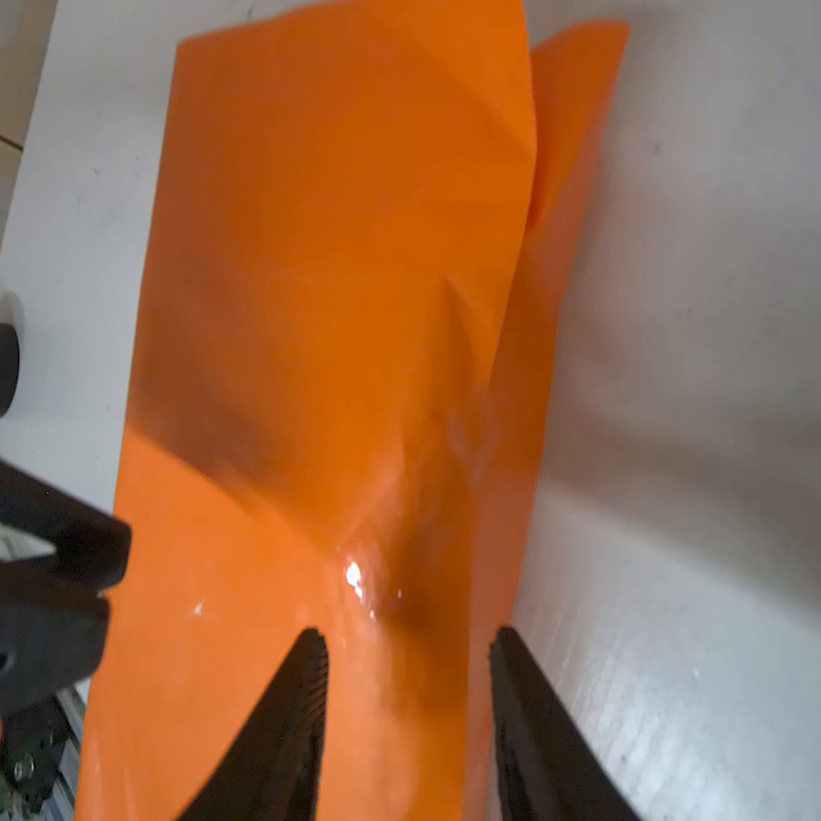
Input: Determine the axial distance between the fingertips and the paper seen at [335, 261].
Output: 6.5 cm.
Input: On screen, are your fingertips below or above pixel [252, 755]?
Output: Above.
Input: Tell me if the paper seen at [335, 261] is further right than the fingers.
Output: No.
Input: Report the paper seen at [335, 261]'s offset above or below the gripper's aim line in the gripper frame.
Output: 5.8 cm up.
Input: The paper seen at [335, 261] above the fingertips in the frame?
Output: Yes.
